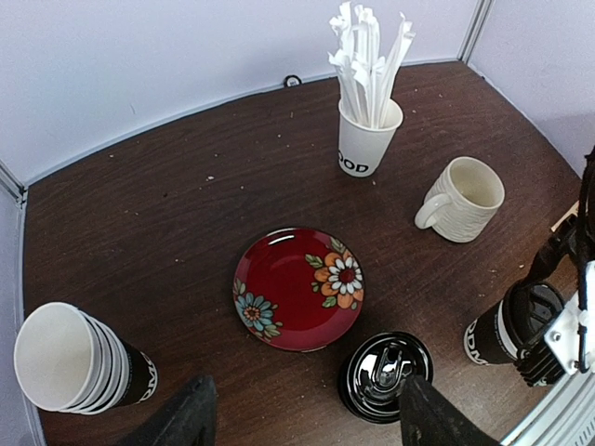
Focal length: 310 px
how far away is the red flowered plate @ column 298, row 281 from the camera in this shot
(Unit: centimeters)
around 38 cm

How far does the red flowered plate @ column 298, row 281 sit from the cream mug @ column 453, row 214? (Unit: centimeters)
around 22 cm

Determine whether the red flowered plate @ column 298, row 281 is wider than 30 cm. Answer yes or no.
no

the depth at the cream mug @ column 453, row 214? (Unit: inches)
around 15 in

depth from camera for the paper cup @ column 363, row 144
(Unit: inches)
around 16 in

